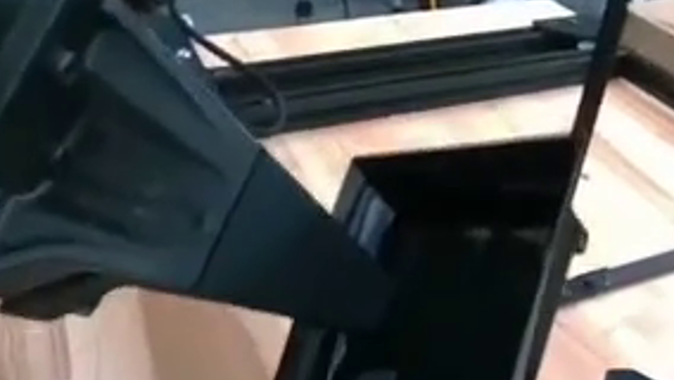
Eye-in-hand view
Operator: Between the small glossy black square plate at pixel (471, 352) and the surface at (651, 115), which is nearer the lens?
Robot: The small glossy black square plate at pixel (471, 352).
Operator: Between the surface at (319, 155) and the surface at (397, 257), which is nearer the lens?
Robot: The surface at (397, 257).
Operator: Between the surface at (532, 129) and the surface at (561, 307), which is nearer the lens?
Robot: The surface at (561, 307).
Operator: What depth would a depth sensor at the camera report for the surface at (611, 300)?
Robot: 354 millimetres.
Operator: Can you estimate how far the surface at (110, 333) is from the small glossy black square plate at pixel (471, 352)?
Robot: 261 millimetres.
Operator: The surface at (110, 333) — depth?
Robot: 351 millimetres.
